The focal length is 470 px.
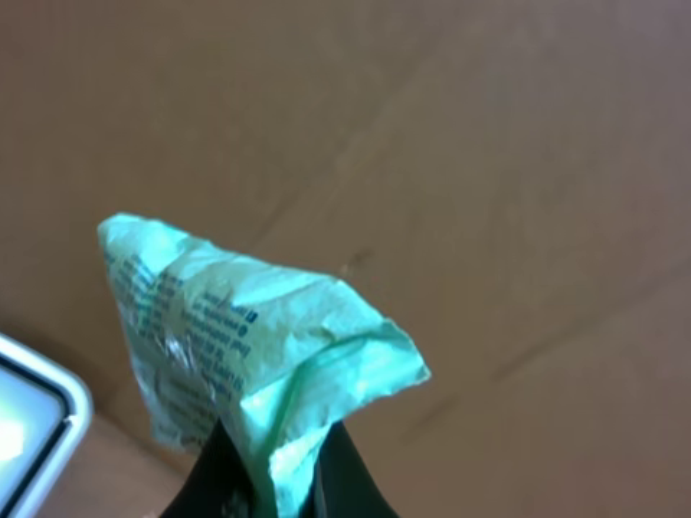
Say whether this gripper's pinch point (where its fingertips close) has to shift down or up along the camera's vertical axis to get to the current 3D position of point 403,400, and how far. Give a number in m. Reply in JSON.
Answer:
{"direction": "down", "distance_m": 0.047}

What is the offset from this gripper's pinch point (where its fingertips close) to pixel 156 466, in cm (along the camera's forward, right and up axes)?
(22.8, -12.6, -11.5)

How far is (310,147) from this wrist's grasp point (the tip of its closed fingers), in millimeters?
147

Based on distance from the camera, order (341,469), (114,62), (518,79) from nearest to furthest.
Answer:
(341,469) < (518,79) < (114,62)

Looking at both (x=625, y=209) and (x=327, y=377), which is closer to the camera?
(x=327, y=377)

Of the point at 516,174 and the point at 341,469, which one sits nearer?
the point at 341,469

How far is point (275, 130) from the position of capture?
0.697 feet

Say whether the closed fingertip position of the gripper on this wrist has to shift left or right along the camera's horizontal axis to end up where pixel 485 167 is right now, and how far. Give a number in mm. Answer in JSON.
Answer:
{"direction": "right", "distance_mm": 69}

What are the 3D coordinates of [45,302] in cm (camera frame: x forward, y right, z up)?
(29.1, -20.0, -2.9)

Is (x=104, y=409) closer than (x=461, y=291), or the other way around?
(x=461, y=291)

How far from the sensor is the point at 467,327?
24.4cm

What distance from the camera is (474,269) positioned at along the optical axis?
22.8 cm

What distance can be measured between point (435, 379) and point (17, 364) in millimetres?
218

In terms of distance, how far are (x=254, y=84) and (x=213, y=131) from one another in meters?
0.031

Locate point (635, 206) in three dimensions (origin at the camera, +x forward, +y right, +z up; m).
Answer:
(0.203, 0.118, 0.022)

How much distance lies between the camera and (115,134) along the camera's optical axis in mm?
227

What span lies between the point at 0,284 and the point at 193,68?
8.41 inches

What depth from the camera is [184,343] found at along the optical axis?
0.084 meters

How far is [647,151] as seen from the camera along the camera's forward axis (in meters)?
0.193

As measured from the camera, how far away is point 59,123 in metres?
0.230

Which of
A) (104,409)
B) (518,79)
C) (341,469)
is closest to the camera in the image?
(341,469)

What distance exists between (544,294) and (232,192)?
158mm

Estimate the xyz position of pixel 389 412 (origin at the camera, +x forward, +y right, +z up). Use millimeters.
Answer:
(280, 25, -91)

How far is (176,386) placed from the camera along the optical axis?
92 millimetres

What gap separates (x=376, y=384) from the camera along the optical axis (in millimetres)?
75

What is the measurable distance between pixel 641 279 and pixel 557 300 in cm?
3.4

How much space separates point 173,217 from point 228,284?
17.5 cm
